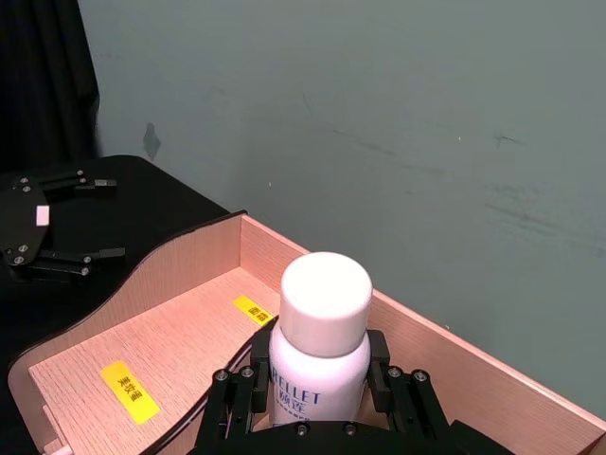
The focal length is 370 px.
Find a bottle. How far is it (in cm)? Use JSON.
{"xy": [318, 341], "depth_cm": 12.9}
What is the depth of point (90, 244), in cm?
49.4
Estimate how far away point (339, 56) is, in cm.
39.2
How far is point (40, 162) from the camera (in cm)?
83.5
